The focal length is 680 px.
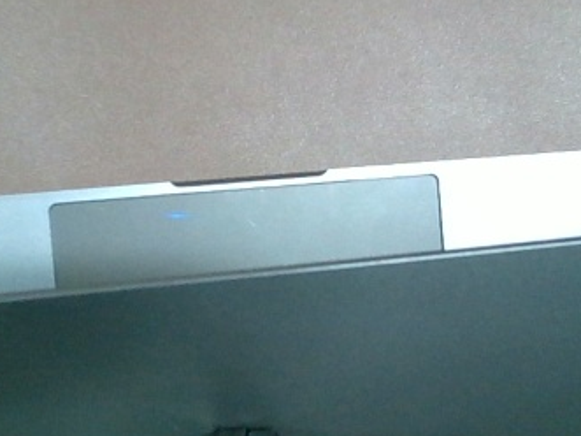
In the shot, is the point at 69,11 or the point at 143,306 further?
the point at 69,11

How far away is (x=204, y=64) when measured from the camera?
23.7cm

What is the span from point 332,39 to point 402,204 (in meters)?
0.06

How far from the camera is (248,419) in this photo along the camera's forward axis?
0.517 feet

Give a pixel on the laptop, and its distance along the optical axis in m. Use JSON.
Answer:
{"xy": [251, 368], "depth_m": 0.153}

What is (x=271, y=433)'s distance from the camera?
0.16 m

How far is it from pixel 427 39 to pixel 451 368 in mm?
134

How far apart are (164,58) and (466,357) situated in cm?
14.4

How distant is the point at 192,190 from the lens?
0.23 meters

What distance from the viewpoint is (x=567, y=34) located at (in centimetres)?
25.6

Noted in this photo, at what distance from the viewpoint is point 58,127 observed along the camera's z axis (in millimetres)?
231

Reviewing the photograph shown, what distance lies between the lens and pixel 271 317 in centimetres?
15.0

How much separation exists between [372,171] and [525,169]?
58 millimetres

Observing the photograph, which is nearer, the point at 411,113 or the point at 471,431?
the point at 471,431

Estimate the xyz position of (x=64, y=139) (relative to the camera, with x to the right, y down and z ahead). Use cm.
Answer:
(-7.7, -2.7, 23.1)

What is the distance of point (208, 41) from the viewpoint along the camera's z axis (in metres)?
0.24

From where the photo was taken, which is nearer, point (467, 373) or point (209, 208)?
point (467, 373)

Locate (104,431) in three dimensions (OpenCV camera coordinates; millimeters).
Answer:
(-42, 48, 154)
